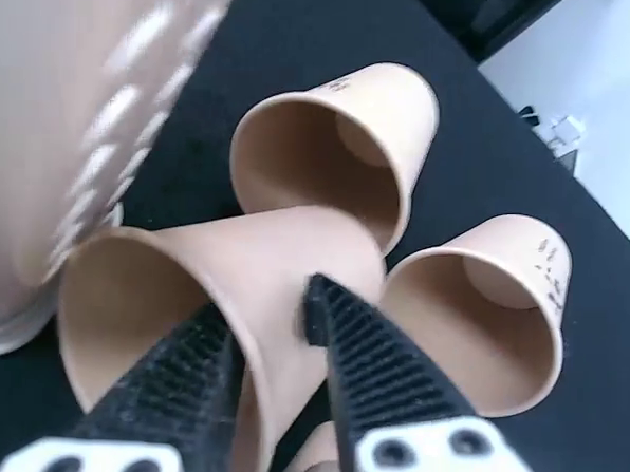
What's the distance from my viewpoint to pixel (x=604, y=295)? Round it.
approximately 34cm

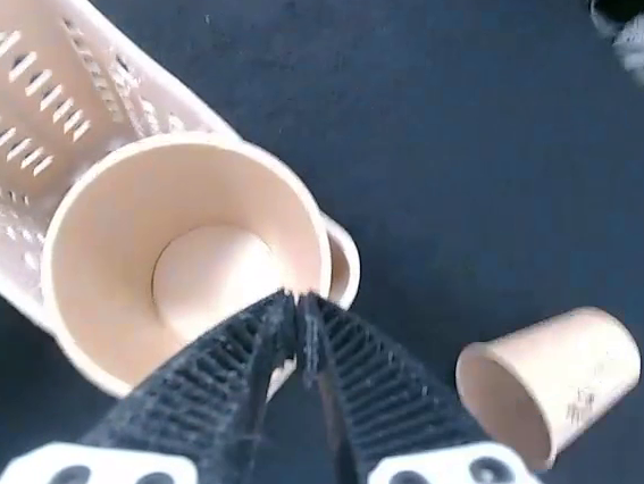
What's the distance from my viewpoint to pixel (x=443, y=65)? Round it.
approximately 35cm

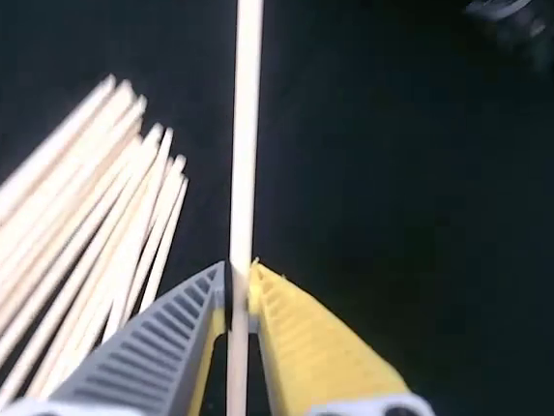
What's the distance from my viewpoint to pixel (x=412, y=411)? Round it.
approximately 8cm

